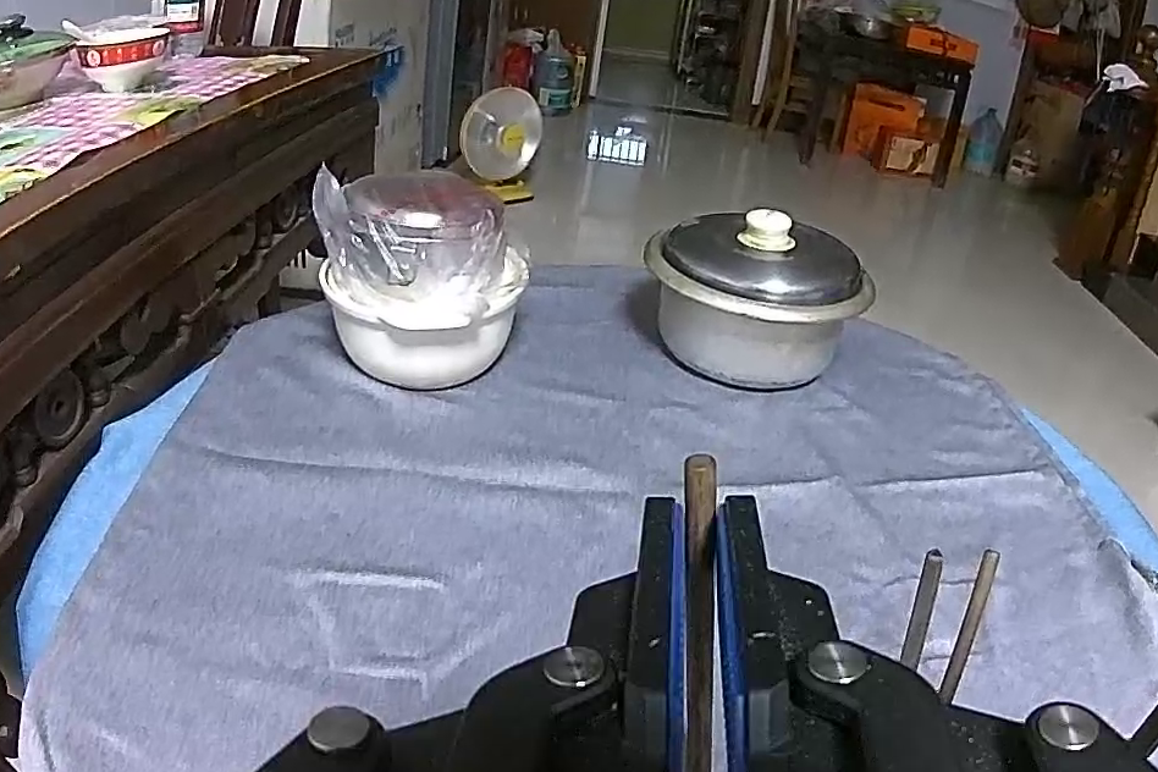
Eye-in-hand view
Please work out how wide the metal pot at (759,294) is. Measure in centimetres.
19.9 cm
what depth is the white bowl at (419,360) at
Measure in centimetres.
57.0 cm
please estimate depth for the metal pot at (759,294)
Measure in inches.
25.0 in
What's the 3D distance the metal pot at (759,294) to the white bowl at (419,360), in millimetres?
286 mm
